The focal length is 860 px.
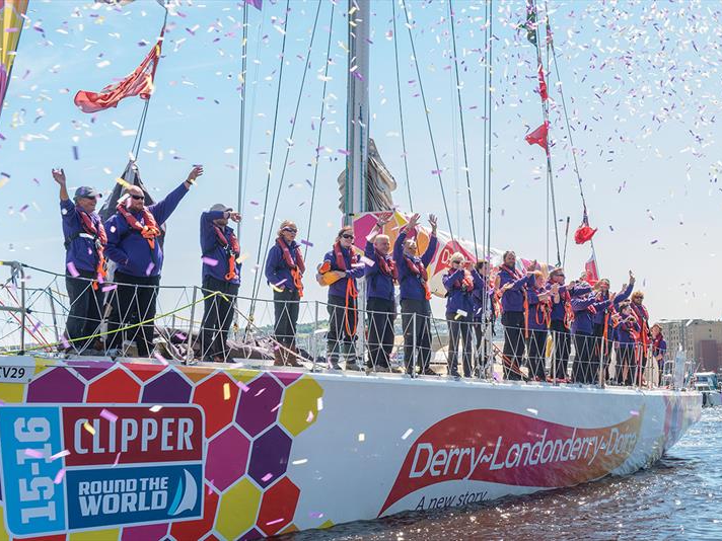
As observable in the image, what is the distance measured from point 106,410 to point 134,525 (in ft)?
2.75

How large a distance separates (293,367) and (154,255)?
1.51 meters

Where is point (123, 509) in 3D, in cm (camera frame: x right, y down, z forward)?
(-165, 165, 598)

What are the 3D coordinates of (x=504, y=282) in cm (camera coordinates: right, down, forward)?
(175, 14, 1046)

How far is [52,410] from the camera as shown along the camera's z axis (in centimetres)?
567

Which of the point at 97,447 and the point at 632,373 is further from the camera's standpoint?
the point at 632,373

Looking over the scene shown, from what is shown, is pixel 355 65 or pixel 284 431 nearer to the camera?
pixel 284 431

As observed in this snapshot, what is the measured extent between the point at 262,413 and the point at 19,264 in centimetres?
219

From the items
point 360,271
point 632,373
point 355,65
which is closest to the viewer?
point 360,271

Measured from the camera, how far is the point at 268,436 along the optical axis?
689 cm

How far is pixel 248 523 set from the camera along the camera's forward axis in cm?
676

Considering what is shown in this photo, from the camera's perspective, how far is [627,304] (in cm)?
1353

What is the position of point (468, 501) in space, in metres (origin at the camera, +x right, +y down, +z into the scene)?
(1.15, 2.46, 9.11)

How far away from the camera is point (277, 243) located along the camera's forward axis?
785 centimetres

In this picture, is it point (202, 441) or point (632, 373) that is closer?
point (202, 441)

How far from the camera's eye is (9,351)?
5.68m

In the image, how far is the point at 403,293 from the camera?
8.91m

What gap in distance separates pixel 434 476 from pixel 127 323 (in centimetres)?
358

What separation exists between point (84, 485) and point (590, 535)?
15.5 ft

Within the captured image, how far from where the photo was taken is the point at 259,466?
682cm

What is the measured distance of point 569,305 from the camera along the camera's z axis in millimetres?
11398

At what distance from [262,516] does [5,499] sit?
81.6 inches

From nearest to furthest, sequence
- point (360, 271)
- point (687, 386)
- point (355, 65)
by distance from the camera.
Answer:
point (360, 271)
point (355, 65)
point (687, 386)
